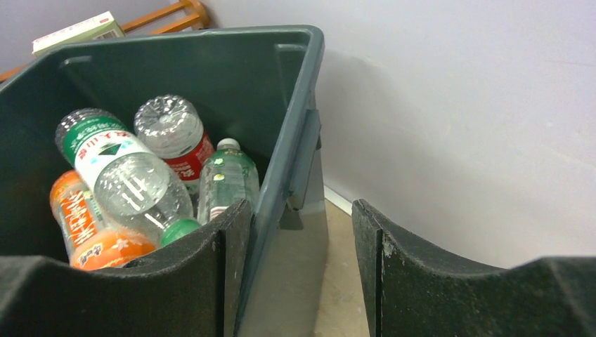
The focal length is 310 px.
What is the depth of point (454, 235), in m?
0.387
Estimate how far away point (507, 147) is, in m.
0.251
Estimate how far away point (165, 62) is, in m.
0.320
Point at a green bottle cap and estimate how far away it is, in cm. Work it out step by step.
Position in the image: (185, 225)
Opposite edges: (162, 238), (195, 220)
Span in the image = √((195 - 162)² + (238 - 220)²) = 38 px
Actual span ≈ 2.6 cm
Distance = focal length · actual span / span in the image = 310 · 2.6 / 38 = 21.2 cm
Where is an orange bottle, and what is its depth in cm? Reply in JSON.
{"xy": [104, 245], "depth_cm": 23.3}
